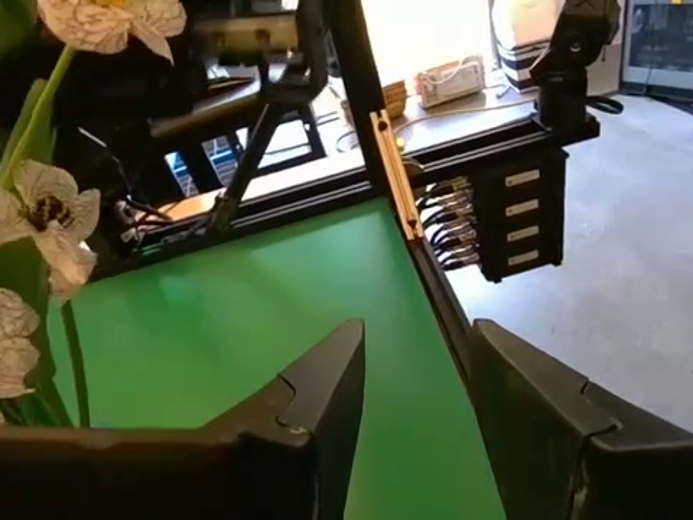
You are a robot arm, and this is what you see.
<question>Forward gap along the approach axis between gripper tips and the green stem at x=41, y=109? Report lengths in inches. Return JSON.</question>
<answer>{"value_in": 2.7}</answer>
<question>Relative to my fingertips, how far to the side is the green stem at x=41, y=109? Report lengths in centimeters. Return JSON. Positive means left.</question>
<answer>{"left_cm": 12.2}</answer>
